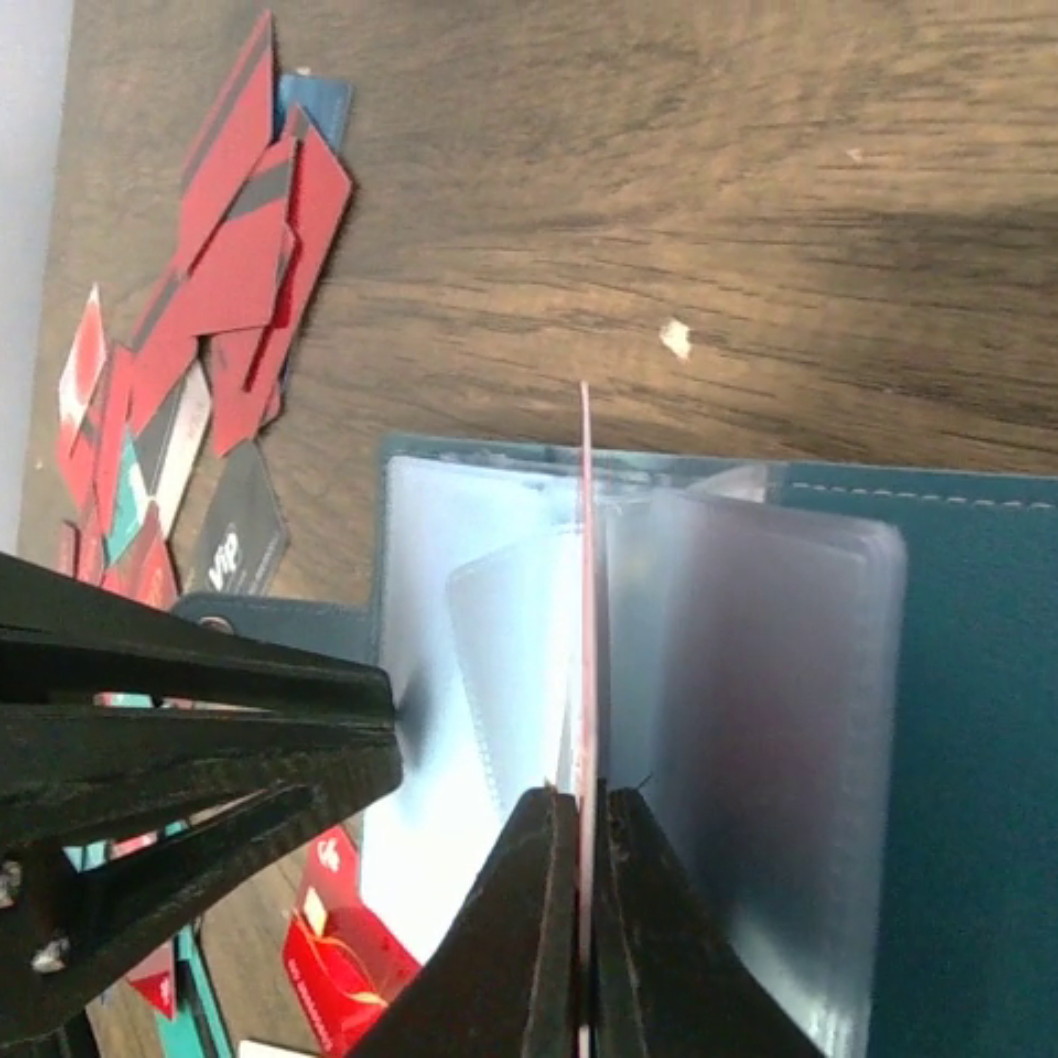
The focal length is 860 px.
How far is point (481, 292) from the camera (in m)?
0.174
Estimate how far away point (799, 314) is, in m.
0.116
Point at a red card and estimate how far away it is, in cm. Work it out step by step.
Position in the image: (234, 276)
Edges: (219, 332), (256, 166)
Span in pixels = √((256 - 219)² + (332 - 166)²) = 170 px
Real span ≈ 5.3 cm
Depth = focal length × real span / span in pixels = 860 × 5.3 / 170 = 26.8 cm
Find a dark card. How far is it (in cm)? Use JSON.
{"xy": [241, 549], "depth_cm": 26.7}
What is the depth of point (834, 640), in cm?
9.8
